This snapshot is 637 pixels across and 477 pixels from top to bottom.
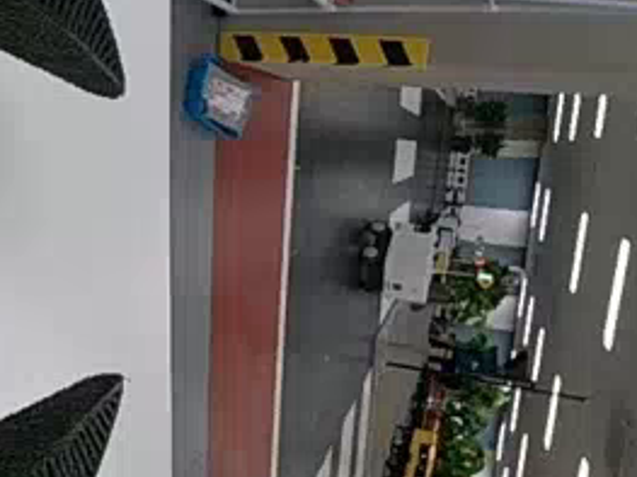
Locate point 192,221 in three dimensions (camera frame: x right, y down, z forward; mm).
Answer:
(-487, -66, 2053)

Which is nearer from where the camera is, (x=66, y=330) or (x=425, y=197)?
(x=66, y=330)

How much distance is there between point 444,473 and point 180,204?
929.6cm

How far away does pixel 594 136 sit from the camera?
7884 millimetres

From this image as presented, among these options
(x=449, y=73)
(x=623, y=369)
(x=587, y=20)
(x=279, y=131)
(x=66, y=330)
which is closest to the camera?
(x=66, y=330)

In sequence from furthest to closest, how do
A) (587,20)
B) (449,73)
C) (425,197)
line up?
(425,197), (449,73), (587,20)

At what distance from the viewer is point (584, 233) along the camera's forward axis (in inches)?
303.89

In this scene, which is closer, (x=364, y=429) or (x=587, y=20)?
(x=587, y=20)

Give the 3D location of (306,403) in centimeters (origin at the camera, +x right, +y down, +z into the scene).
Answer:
(-8.9, 125.0, 399.1)

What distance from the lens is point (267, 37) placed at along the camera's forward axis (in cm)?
196.7

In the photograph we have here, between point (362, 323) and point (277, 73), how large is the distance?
3.620m

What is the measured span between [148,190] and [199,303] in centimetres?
189.1

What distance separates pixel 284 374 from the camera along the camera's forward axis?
3.414m

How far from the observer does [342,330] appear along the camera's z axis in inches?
191.46

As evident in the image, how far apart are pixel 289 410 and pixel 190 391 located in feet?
5.107

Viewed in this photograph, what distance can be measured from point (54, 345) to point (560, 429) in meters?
8.575

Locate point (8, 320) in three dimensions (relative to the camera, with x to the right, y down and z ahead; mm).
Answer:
(-164, 44, 282)

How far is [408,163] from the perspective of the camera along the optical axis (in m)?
7.520

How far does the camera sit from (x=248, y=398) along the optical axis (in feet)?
9.423

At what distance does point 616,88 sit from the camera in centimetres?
205.4

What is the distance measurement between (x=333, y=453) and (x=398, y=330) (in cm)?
314.9

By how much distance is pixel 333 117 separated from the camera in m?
3.785

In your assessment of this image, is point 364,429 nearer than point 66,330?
No
